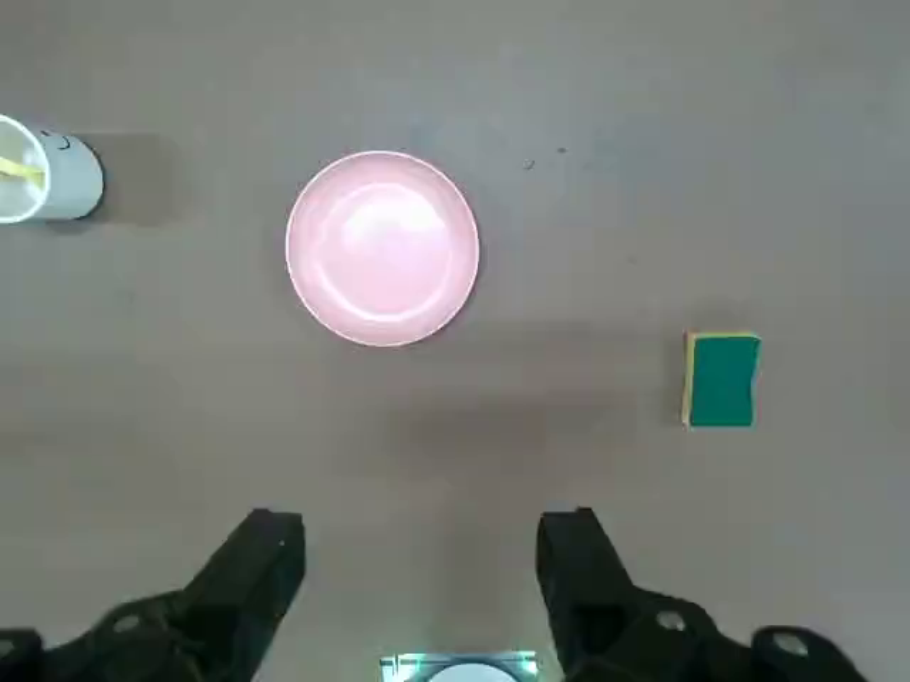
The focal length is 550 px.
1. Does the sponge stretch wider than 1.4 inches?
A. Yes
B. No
A
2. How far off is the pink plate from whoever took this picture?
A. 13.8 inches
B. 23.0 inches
B
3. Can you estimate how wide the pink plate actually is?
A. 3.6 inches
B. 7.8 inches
B
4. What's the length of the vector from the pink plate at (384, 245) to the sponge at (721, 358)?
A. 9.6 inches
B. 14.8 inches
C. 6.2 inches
B
